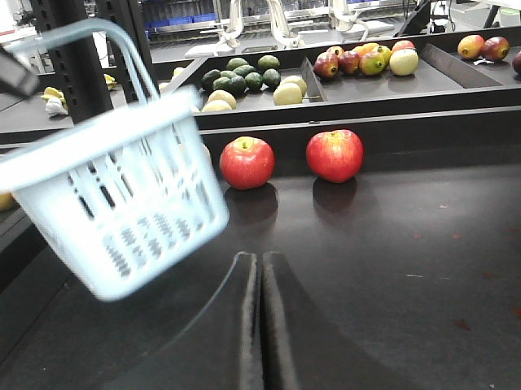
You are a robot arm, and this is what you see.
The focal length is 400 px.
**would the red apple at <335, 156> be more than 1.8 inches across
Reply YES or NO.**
YES

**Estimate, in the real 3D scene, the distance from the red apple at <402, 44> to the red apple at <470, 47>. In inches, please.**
8.2 inches

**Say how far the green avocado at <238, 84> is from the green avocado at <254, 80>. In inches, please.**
2.4 inches

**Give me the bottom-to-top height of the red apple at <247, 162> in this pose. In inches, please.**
3.1 inches

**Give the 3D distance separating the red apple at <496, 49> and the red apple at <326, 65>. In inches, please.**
20.5 inches

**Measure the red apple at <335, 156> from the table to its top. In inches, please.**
3.1 inches

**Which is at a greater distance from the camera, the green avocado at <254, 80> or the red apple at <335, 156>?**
the green avocado

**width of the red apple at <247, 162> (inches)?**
3.8 inches

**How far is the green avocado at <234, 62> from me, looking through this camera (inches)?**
58.5 inches

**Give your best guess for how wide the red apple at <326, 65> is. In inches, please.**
3.2 inches

